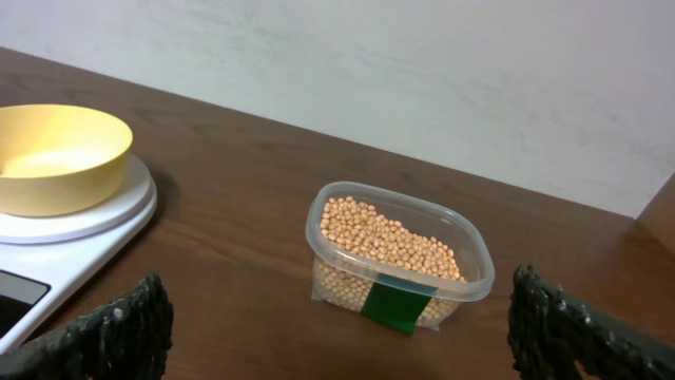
[INFO] the pale-yellow bowl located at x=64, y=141 left-right relation to gripper: left
[INFO] the green label horizontal side vs hand: right
[INFO] the pale-yellow bowl distance from lens: 31 cm
[INFO] camera range to the green label: 28 cm
[INFO] gripper advance to level with the white scale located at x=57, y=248: 14 cm
